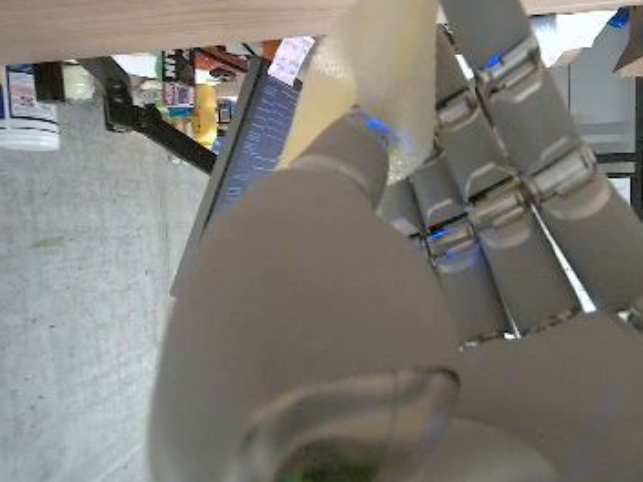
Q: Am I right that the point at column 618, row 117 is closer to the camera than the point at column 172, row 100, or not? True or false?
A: false
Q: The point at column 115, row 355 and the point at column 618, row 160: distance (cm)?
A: 216
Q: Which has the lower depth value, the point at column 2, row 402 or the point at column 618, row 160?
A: point at column 2, row 402
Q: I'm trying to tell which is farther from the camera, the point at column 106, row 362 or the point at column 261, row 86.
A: point at column 106, row 362
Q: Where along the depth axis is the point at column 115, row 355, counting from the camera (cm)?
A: 154
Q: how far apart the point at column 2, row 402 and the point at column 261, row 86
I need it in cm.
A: 108
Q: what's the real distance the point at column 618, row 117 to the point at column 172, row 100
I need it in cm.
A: 192
